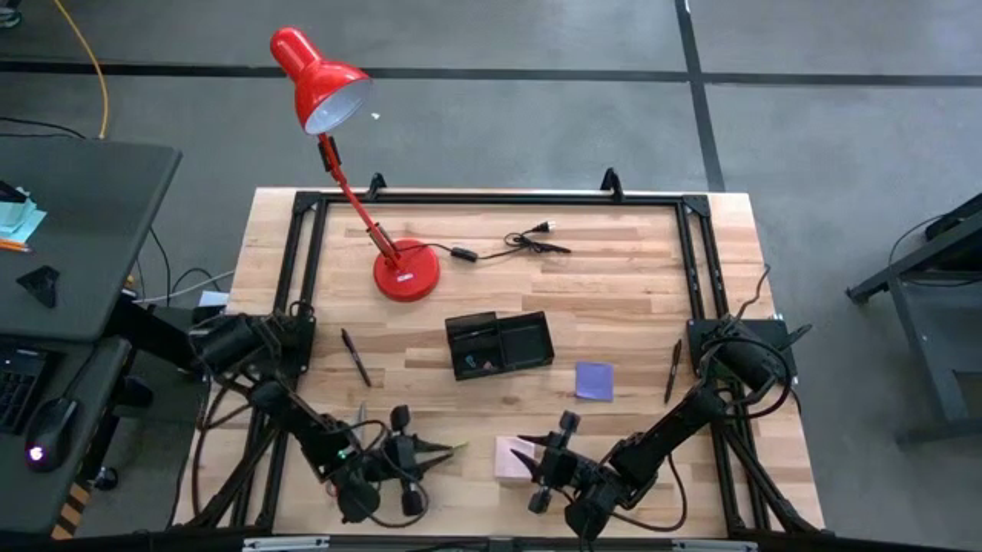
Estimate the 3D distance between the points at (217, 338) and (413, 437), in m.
0.388
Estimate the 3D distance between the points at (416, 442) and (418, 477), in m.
0.059
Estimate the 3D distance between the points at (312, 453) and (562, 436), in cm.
42.5
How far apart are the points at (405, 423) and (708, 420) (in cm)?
50.0
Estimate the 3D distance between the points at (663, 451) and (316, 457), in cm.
54.4
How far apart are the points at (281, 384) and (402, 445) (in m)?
0.238
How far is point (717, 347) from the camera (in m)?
0.679
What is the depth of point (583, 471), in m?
0.821
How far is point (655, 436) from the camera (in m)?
0.728
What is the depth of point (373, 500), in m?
0.758
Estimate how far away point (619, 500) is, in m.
0.764
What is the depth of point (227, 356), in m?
0.651
